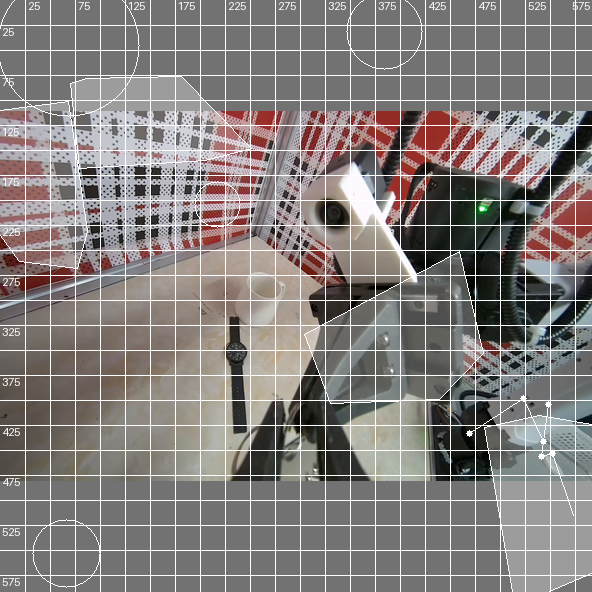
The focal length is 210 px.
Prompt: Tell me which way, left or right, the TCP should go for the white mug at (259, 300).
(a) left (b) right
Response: a

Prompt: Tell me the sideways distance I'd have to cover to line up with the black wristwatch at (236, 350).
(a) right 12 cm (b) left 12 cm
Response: b

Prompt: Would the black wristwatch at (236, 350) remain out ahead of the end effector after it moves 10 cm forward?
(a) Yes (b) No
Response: a

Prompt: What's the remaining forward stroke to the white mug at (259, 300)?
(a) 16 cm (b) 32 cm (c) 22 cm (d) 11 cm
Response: b

